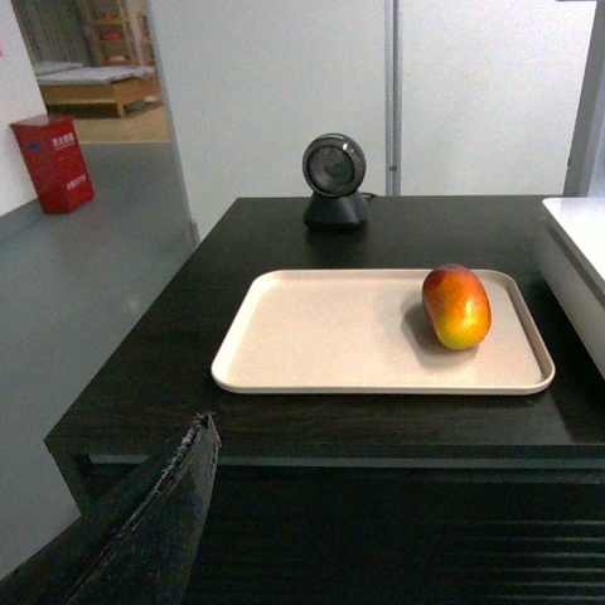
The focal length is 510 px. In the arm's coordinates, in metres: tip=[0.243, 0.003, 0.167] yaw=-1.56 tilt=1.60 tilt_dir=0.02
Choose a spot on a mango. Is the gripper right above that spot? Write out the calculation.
Mango: at (455, 305)
Going straight down, the gripper lands: below the picture
Gap right in the picture ≈ 0.067 m
Gap up in the picture ≈ 0.331 m
Picture right, in the arm's axes = (cos(yaw), sin(yaw)) = (cos(-1.56), sin(-1.56)) = (0.011, -1.000)
Picture up, in the arm's axes = (-sin(yaw), cos(yaw)) = (1.000, 0.011)
Move = gap right × picture right + gap up × picture up = 0.067 × (0.011, -1.000) + 0.331 × (1.000, 0.011) = (0.332, -0.063) m
New position = tip + move = (0.243, 0.003) + (0.332, -0.063) = (0.575, -0.060) m
Distance to move = √(0.332² + (-0.063)²) = 0.338 m
Lined up (within 0.02 m)? 0.338 ≥ 0.02, so no
